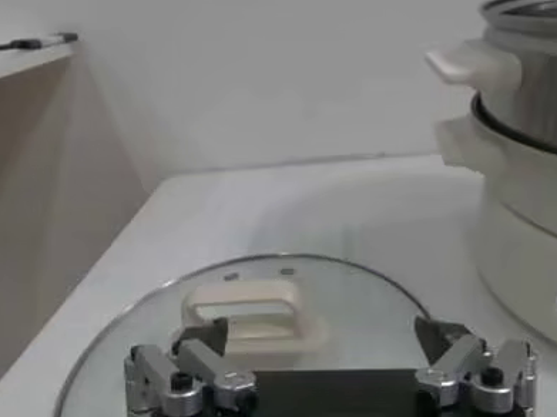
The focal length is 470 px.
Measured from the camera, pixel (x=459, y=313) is 14.6 inches away.
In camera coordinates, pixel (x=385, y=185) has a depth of 23.5 inches.
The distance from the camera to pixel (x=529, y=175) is 11.4 inches.
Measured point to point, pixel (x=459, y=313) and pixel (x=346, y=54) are 15.4 inches apart.
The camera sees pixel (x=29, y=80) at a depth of 27.3 inches.
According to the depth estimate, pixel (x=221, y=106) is 26.8 inches from the camera.
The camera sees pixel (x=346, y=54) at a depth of 24.7 inches.
